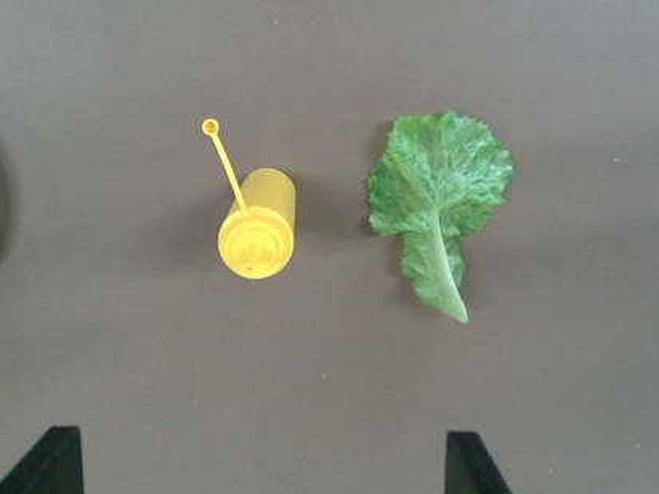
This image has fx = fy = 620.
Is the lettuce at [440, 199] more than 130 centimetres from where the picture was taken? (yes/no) no
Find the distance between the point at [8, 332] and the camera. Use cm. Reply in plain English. Roughly 55.0 centimetres from the viewpoint.
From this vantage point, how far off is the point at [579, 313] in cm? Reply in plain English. I'd say 56.6 centimetres.
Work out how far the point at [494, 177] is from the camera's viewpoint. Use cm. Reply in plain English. Roughly 51.3 centimetres.
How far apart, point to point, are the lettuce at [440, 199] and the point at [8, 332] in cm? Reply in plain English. Roughly 39.8 centimetres.
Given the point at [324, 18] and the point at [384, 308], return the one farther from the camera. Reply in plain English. It would be the point at [384, 308].
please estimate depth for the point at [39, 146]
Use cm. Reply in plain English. Depth: 50.3 centimetres.
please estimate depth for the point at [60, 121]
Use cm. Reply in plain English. 49.7 centimetres or so.
